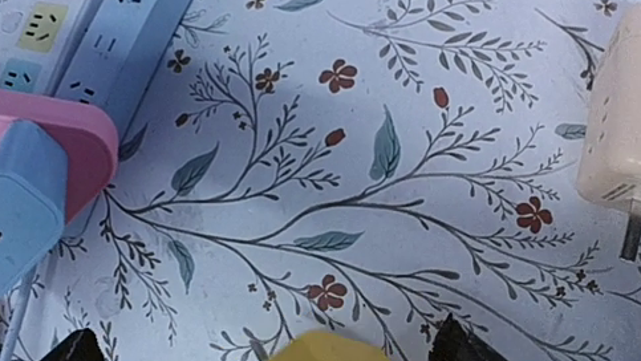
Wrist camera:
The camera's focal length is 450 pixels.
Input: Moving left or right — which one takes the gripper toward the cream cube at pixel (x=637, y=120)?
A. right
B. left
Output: A.
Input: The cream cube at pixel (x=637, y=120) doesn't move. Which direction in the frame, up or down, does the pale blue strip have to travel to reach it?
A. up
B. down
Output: B.
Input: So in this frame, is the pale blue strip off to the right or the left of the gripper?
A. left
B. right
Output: A.
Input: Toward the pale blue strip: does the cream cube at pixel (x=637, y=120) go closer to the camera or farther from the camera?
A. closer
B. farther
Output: B.
